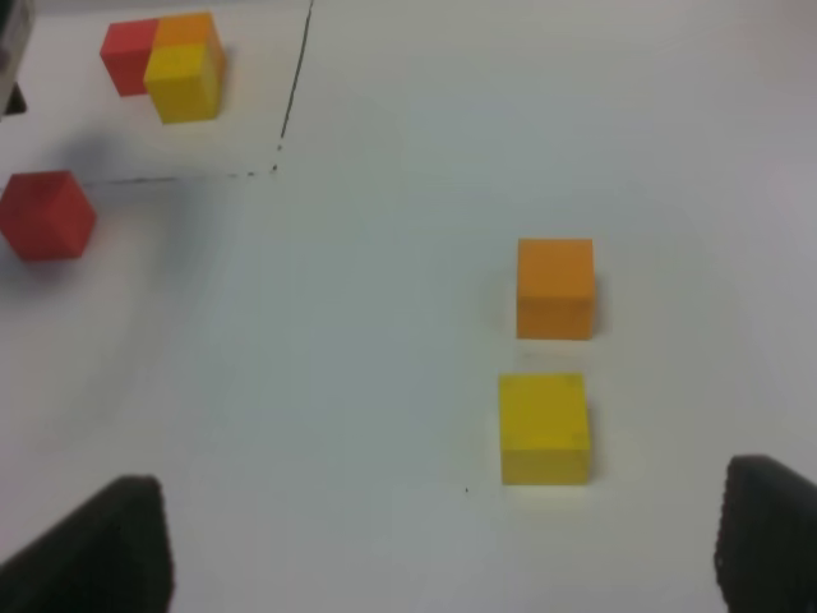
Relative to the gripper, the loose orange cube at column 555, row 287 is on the right.
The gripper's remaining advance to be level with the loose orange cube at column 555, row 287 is 10.8in.
